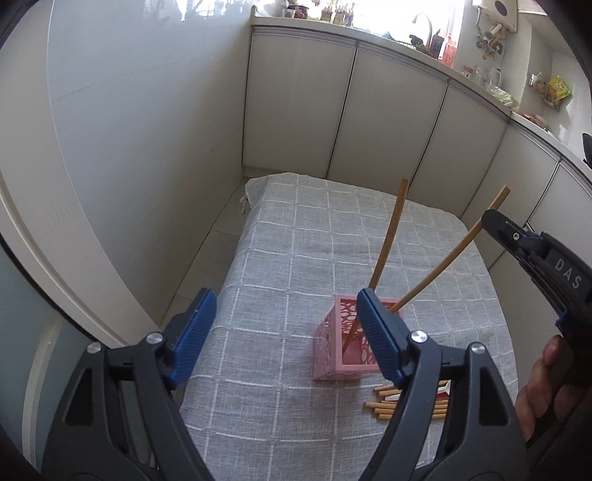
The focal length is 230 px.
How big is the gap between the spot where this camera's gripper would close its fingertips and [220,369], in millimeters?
161

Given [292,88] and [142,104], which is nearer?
[142,104]

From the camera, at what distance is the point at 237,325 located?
10.22 inches

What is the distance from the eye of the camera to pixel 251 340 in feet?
0.814

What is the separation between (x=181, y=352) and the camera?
0.221ft

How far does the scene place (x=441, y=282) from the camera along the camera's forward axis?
354mm

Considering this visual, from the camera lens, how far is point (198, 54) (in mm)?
365

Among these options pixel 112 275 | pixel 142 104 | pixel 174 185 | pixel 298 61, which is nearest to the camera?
pixel 112 275

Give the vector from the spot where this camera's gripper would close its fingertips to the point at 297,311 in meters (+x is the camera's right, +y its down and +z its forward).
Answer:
(0.015, 0.066, 0.156)

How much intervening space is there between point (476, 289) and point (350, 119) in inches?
27.99

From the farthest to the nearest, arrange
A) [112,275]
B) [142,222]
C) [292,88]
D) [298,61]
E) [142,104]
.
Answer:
[292,88] → [298,61] → [142,222] → [142,104] → [112,275]

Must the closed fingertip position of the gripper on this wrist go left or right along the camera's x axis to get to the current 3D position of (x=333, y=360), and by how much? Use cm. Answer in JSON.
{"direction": "right", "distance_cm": 4.0}

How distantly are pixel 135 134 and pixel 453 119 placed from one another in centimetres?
103.7

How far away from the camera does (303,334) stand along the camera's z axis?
0.265 meters

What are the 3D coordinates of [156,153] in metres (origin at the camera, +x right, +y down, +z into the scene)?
(-0.253, -0.158, 0.371)

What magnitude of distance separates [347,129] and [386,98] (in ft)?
0.666

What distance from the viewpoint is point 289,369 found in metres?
0.229

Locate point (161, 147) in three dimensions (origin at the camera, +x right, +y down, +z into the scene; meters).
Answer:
(-0.250, -0.174, 0.380)

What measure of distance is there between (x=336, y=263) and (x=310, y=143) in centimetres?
65.0

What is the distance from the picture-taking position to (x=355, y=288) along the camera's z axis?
1.083 feet

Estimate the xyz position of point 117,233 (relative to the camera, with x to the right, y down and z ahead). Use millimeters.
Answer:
(-289, -3, 310)

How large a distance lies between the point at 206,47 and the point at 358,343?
66.0cm

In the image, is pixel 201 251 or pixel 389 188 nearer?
pixel 201 251

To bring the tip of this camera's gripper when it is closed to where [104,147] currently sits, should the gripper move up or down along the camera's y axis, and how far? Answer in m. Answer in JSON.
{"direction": "up", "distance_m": 0.161}

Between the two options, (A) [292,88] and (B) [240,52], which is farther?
(A) [292,88]

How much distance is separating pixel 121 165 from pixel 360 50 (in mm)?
798

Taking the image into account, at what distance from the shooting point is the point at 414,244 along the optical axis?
0.419 meters
